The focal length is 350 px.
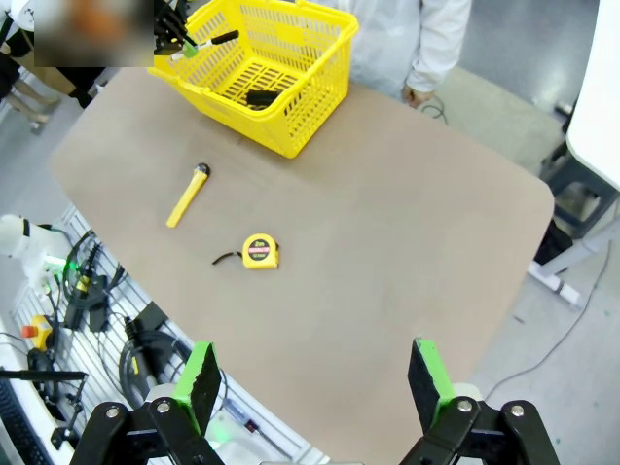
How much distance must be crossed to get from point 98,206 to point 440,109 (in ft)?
5.30

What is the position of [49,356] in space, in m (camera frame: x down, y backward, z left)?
(0.346, -0.766, 0.739)

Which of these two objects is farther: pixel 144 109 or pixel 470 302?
pixel 144 109

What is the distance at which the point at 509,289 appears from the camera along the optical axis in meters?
0.50

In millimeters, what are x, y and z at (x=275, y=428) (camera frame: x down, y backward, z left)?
(391, -633, 68)

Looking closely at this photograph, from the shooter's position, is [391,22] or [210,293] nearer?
[210,293]

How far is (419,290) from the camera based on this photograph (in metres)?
0.54

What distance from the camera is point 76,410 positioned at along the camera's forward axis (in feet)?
2.13

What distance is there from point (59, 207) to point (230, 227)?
2045mm

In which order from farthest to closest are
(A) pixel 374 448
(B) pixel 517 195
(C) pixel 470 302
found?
(B) pixel 517 195 > (C) pixel 470 302 > (A) pixel 374 448

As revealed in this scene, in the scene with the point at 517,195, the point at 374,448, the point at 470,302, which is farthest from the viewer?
the point at 517,195

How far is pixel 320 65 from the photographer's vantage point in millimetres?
491

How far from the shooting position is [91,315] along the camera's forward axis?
794 millimetres

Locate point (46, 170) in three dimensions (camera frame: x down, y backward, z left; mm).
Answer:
(-488, -2168, 2026)

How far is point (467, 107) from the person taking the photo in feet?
5.46

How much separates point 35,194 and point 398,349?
277.4 cm

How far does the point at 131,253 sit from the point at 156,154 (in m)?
0.23

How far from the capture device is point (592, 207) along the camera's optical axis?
4.363 feet

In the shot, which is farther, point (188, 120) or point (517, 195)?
point (188, 120)

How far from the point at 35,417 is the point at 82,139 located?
81.5 centimetres

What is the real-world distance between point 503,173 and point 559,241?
1.01 metres

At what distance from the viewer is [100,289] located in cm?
82.1

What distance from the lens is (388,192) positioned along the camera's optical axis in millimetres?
599
